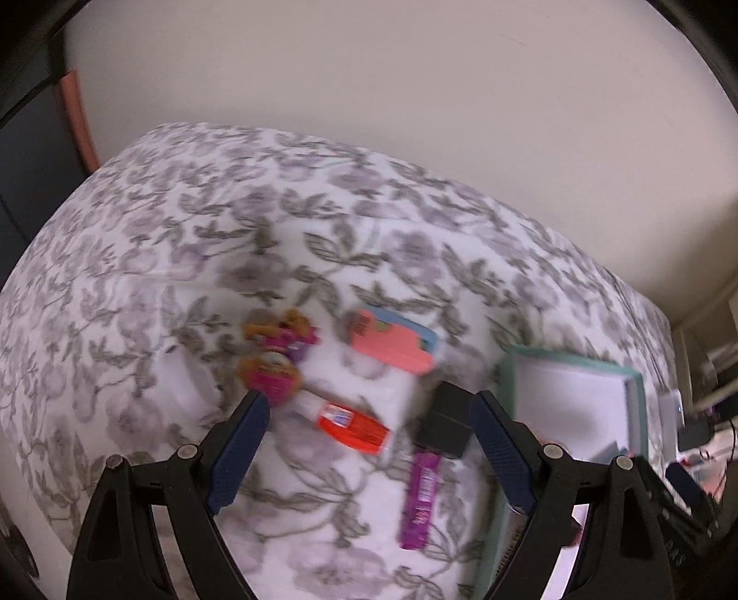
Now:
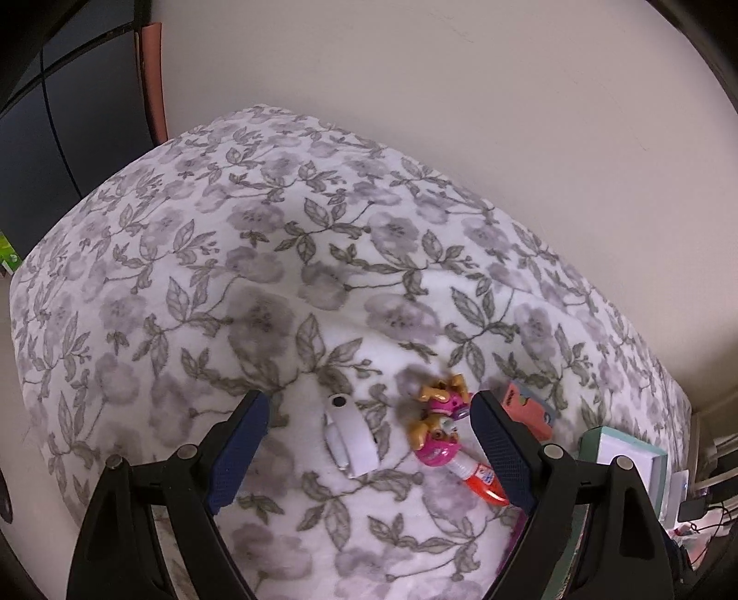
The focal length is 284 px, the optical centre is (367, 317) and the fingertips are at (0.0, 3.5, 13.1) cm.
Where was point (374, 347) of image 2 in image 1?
[219, 302]
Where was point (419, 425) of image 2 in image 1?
[248, 363]
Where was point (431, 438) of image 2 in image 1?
[259, 373]
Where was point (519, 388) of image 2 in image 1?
[377, 313]
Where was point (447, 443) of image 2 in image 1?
[276, 377]
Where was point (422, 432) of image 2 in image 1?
[251, 368]
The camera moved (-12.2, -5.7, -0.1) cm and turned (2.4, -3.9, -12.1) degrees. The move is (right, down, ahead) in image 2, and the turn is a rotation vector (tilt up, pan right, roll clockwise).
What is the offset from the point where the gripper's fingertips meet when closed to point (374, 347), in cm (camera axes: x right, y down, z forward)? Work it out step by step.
Match in image 1: (219, 302)
Lens distortion: too large to triangulate
Depth by eye ≈ 25.0 cm
Right of the camera = (x - centre x) · depth / focal length = (374 - 367) · 25.0 / 284 = 0.6 cm
Down from the camera = (y - centre y) · depth / focal length = (347 - 317) · 25.0 / 284 = 2.6 cm
Offset = (right, down, depth) - fingertips = (0.6, 2.6, 25.0) - (0.0, 3.5, 13.1) = (0.6, -0.9, 11.9) cm
Between the fingers? no
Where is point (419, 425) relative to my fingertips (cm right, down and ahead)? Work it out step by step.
Match in image 1: (248, 363)
Lens distortion: too large to triangulate
Depth by eye ≈ 19.9 cm
Right of the camera ≈ 3.8 cm
Down from the camera ≈ 8.1 cm
Offset = (right, down, depth) - fingertips = (3.8, 8.1, 19.9) - (0.0, 3.5, 13.1) = (3.8, 4.6, 6.8) cm
Between the fingers? no
